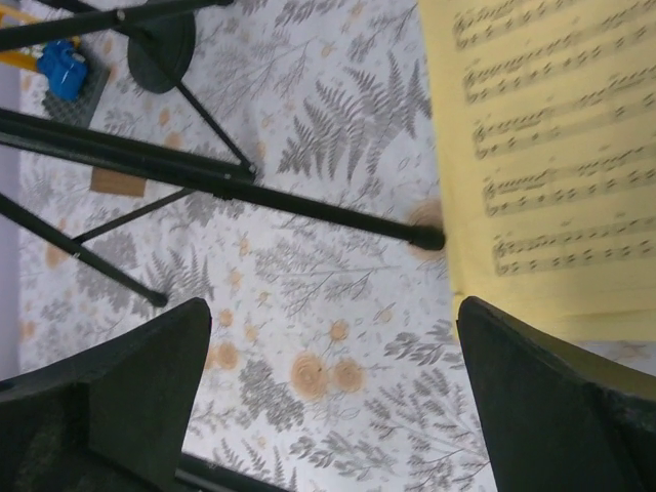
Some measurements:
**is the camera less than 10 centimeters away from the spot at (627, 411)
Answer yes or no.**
yes

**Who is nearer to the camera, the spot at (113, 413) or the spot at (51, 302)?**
the spot at (113, 413)

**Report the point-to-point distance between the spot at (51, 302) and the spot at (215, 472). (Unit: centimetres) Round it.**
40 centimeters

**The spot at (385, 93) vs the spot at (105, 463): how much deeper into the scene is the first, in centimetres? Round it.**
28 centimeters

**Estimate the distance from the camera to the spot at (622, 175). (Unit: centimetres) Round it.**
26 centimeters

